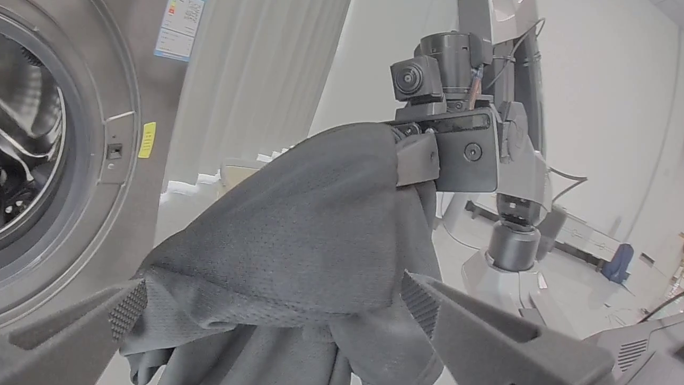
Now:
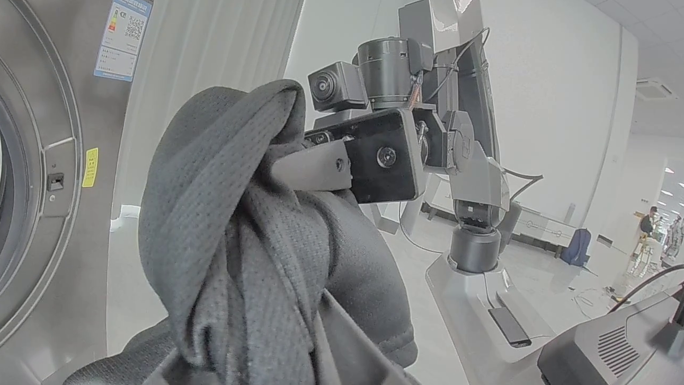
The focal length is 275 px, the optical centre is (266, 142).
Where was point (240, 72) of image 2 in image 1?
[291, 53]
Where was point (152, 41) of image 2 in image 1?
[205, 24]
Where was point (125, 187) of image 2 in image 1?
[176, 162]
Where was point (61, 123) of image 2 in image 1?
[122, 98]
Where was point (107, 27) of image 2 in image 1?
[167, 11]
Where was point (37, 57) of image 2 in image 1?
[102, 37]
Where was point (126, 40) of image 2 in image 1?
[184, 23]
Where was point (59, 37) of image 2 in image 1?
[122, 19]
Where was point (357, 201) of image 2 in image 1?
moved
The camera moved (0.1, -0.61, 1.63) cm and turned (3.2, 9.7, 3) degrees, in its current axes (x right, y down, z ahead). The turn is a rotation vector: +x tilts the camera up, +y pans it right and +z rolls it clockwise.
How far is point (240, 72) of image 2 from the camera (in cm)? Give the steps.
In image 1: (291, 53)
Lens distortion: small
With the camera's turn undone = (291, 53) rotated by (-3.2, -9.7, -3) degrees = (240, 70)
Shift in y = 70 − 72 = -2 px, too small to triangulate
Depth by eye ≈ 166.9 cm
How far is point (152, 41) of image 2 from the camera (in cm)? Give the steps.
In image 1: (205, 24)
Lens distortion: too large to triangulate
Depth by eye ≈ 90.9 cm
